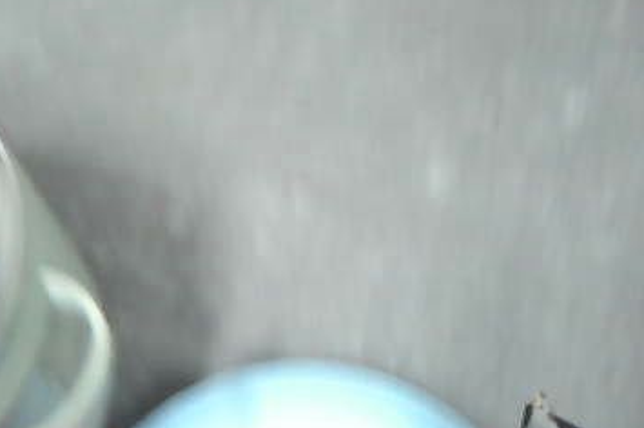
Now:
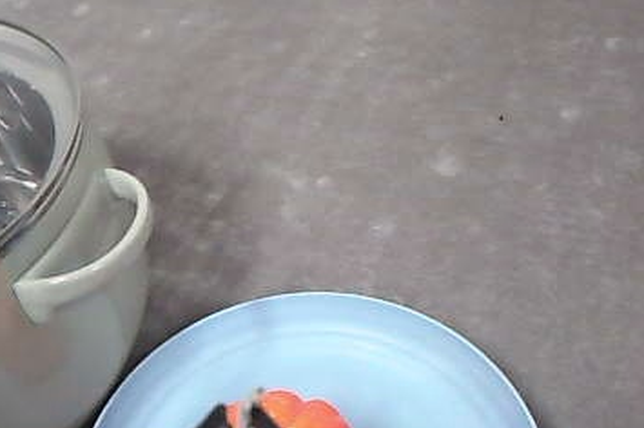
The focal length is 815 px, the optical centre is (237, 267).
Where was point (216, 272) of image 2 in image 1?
[184, 321]
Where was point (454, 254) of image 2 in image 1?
[451, 296]
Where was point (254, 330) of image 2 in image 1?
[234, 407]
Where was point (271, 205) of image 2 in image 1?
[241, 228]
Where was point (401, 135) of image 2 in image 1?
[386, 134]
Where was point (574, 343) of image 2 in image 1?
[586, 413]
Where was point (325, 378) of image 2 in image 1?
out of view
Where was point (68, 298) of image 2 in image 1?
out of view
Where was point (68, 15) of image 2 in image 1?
out of view
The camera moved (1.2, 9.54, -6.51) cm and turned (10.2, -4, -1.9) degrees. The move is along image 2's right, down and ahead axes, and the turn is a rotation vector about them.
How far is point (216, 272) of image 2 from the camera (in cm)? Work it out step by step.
In image 1: (184, 321)
Lens distortion: small
Without the rotation = (184, 321) rotated by (-10.2, 4, 1.9) degrees = (236, 469)
Shift in y = 469 - 272 = 197 px
Pixels from centre = 469 - 267 = 202 px
Depth = (focal length * move down - pixels from centre * move ahead) / shift = (815 * 9.54 - 202 * (-6.51)) / 197 = (7775.1 - (-1315.02)) / 197 = 9090.12 / 197 = 46.1 cm
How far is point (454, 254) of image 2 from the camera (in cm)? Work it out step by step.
In image 1: (451, 296)
Lens distortion: small
Without the rotation = (451, 296) rotated by (-10.2, 4, 1.9) degrees = (515, 455)
Shift in y = 455 - 254 = 201 px
Pixels from centre = 455 - 267 = 188 px
Depth = (focal length * move down - pixels from centre * move ahead) / shift = (815 * 9.54 - 188 * (-6.51)) / 201 = (7775.1 - (-1223.88)) / 201 = 8998.98 / 201 = 44.8 cm
